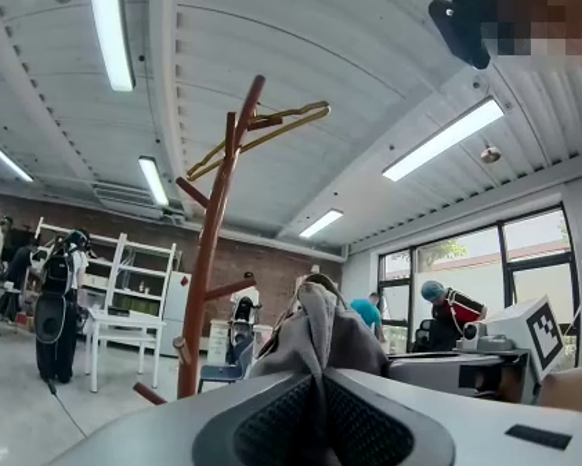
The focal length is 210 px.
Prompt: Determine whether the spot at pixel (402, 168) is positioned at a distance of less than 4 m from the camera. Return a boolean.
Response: True

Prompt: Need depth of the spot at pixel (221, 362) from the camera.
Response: About 3.25 m

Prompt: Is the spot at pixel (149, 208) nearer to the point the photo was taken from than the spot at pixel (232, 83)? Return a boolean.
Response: False

